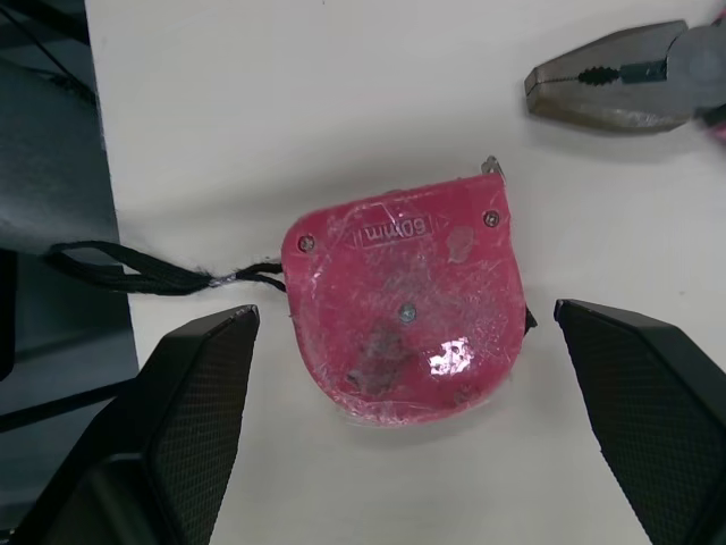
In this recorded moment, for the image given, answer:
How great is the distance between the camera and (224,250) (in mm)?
129

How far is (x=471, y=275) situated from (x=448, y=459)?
1.99 inches

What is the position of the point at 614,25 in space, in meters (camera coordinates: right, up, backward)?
(0.075, 0.075, -0.131)

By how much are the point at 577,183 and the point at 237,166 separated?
0.101 meters

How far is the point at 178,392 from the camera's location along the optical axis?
0.207 ft

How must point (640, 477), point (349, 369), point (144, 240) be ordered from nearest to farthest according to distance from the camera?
point (640, 477) < point (349, 369) < point (144, 240)

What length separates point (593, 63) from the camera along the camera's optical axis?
120mm

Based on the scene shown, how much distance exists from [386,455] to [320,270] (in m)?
0.054

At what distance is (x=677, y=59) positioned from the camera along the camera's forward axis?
11.8cm

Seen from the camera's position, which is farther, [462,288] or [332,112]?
[332,112]

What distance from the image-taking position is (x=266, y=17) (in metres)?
0.132

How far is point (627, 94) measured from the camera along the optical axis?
0.392 feet

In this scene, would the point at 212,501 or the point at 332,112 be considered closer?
the point at 212,501

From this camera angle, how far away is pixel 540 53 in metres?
0.132

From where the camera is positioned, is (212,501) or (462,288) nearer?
(212,501)

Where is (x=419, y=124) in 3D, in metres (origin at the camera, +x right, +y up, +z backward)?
(0.016, 0.045, -0.131)

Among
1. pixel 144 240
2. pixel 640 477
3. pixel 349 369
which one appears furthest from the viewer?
pixel 144 240

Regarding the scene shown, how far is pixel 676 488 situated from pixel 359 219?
0.252 ft

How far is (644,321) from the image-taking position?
7.9 centimetres

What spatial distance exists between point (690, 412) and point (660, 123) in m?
0.092

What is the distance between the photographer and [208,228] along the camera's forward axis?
12.9 centimetres

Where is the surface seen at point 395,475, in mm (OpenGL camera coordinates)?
(8, -53, -119)

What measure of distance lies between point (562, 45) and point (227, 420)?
5.40 inches
